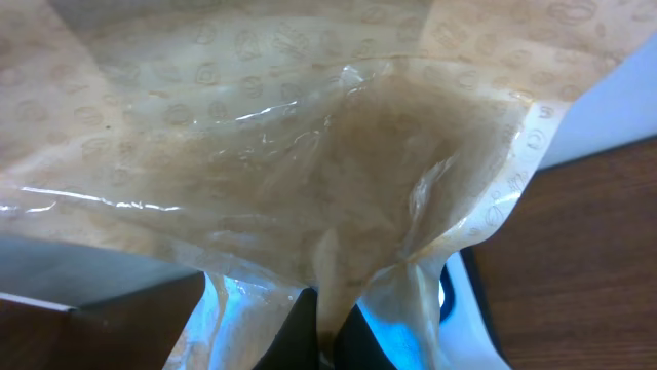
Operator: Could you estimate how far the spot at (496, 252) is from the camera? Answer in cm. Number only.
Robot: 23.6
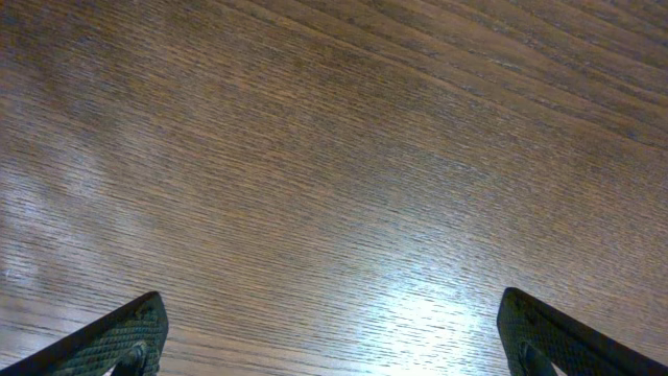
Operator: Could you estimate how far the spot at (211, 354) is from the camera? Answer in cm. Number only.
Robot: 16.5
